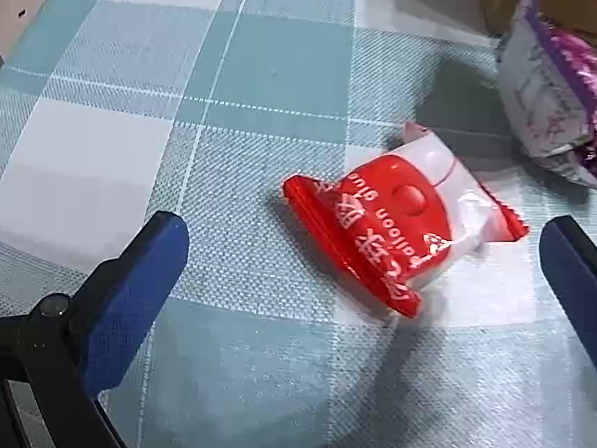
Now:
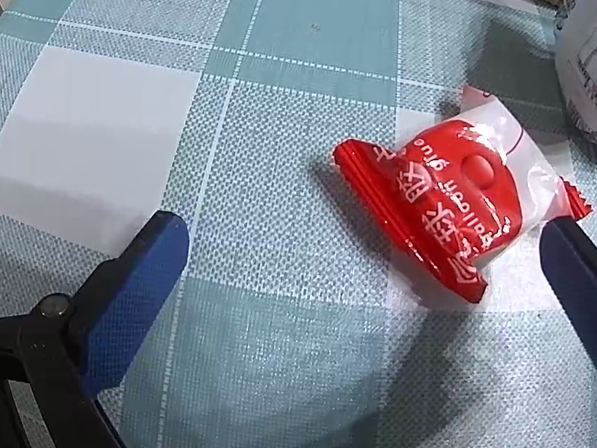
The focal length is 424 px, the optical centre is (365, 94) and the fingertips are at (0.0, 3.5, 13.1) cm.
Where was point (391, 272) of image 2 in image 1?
[338, 291]
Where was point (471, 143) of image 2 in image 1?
[402, 175]
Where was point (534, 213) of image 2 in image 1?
[465, 236]
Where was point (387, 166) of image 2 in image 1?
[325, 198]
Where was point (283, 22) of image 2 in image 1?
[246, 70]
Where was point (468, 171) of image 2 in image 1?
[399, 200]
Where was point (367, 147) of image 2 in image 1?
[309, 182]
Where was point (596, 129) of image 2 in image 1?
[537, 154]
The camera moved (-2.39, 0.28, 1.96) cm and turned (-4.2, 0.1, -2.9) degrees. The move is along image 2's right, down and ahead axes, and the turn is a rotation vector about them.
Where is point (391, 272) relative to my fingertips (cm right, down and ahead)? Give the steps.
Match in image 1: (338, 291)
Lens distortion: large, but it has little effect on this depth
Corrected for the turn = (338, 291) rotated by (4.2, -0.1, 2.9) degrees = (329, 253)
Disparity in x = 329 − 391 = -62 px
Pixels from centre = 329 − 365 = -36 px
Depth = (focal length × move right − pixels from centre × move ahead) ÷ disparity = (424 × (-2.39) − (-36) × 1.96) ÷ (-62) = (-1013.36 − (-70.56)) ÷ (-62) = -942.8 ÷ (-62) = 15.2 cm
Right of the camera ≈ 1.0 cm
Down from the camera ≈ 6.8 cm
From the fingertips = (right, down, depth) − fingertips = (1.0, 6.8, 15.2) − (0.0, 3.5, 13.1) = (1.0, 3.3, 2.1) cm
Between the fingers? no
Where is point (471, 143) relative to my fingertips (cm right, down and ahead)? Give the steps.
Match in image 1: (402, 175)
Lens distortion: small
Corrected for the turn = (402, 175) rotated by (4.2, -0.1, 2.9) degrees = (398, 145)
Disparity in x = 398 − 471 = -73 px
Pixels from centre = 398 − 365 = 33 px
Depth = (focal length × move right − pixels from centre × move ahead) ÷ disparity = (424 × (-2.39) − 33 × 1.96) ÷ (-73) = (-1013.36 − 64.68) ÷ (-73) = -1078.04 ÷ (-73) = 14.8 cm
Right of the camera ≈ 3.8 cm
Down from the camera ≈ 1.8 cm
From the fingertips = (right, down, depth) − fingertips = (3.8, 1.8, 14.8) − (0.0, 3.5, 13.1) = (3.8, -1.7, 1.7) cm
Between the fingers? no
